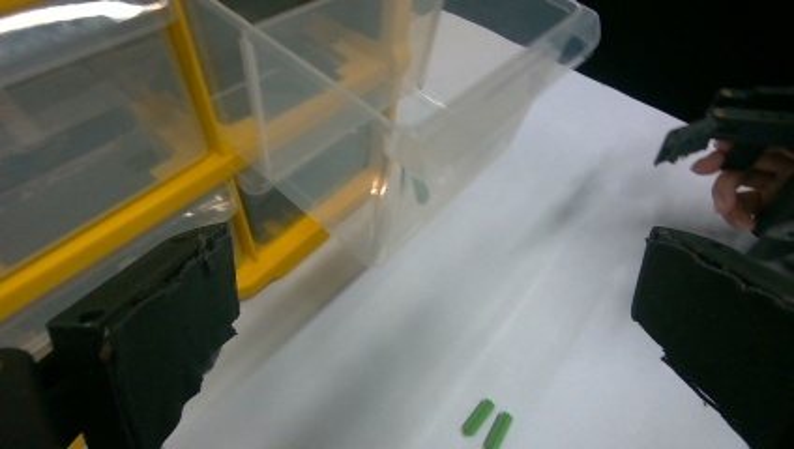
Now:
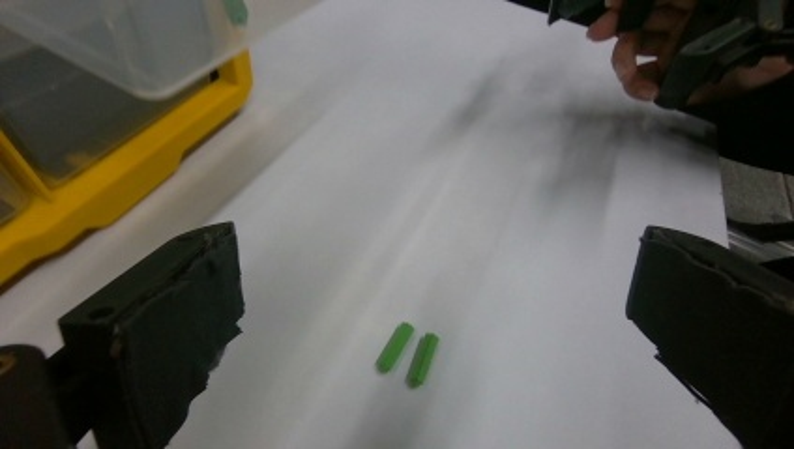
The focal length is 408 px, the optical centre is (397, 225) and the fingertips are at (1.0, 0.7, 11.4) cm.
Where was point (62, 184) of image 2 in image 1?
[264, 248]
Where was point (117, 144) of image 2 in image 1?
[296, 218]
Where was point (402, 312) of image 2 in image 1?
[486, 389]
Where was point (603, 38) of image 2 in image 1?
[707, 172]
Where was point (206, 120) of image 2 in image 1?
[351, 205]
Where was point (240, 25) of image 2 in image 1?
[421, 204]
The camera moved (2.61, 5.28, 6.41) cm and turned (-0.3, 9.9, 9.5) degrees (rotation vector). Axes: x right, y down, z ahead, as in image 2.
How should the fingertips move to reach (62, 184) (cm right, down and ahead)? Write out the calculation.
In image 1: (264, 248)
Lens distortion: small
Corrected for the turn = (264, 248) rotated by (0.3, -9.9, -9.5) degrees = (187, 277)
Disparity in x = 187 - 62 = 125 px
Pixels from centre = 187 - 397 = -210 px
Depth = (focal length * move right - pixels from centre * move ahead) / disparity = (408 * 2.61 - (-210) * 6.41) / 125 = (1064.88 - (-1346.1)) / 125 = 2410.98 / 125 = 19.3 cm
Right of the camera ~ -16.0 cm
Down from the camera ~ -2.0 cm
From the fingertips = (right, down, depth) - fingertips = (-16.0, -2.0, 19.3) - (1.0, 0.7, 11.4) = (-17.0, -2.7, 7.9) cm
Between the fingers? no
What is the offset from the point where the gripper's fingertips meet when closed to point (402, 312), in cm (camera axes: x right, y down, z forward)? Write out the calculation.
In image 1: (486, 389)
Lens distortion: small
Corrected for the turn = (486, 389) rotated by (0.3, -9.9, -9.5) degrees = (439, 371)
Disparity in y = 371 - 312 = 59 px
Pixels from centre = 371 - 225 = 146 px
Depth = (focal length * move down - pixels from centre * move ahead) / disparity = (408 * 5.28 - 146 * 6.41) / 59 = (2154.24 - 935.86) / 59 = 1218.38 / 59 = 20.7 cm
Right of the camera = (x - centre x) * depth / focal length = (402 - 397) * 20.7 / 408 = 0.3 cm
Down from the camera = (y - centre y) * depth / focal length = (312 - 225) * 20.7 / 408 = 4.4 cm
From the fingertips = (right, down, depth) - fingertips = (0.3, 4.4, 20.7) - (1.0, 0.7, 11.4) = (-0.7, 3.7, 9.3) cm
Between the fingers? no
